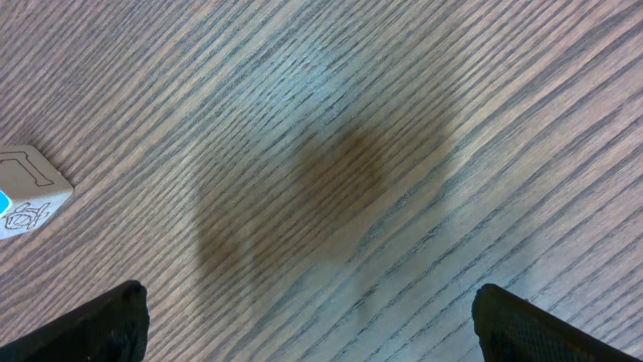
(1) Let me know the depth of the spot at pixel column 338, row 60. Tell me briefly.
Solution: 13.6 cm.
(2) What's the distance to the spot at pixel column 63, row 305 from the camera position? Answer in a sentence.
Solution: That's 16.4 cm.
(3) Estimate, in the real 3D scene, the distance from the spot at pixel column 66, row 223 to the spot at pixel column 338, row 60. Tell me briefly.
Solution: Straight line: 15.0 cm.
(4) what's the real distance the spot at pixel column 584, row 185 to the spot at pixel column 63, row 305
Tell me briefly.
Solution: Straight line: 25.0 cm.
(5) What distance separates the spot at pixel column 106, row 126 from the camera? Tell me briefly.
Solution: Estimated at 14.8 cm.
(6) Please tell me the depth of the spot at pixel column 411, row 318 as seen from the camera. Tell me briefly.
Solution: About 15.0 cm.
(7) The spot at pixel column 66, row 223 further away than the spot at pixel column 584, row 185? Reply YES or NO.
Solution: YES
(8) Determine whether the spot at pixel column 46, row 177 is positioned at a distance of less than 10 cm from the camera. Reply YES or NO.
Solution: NO
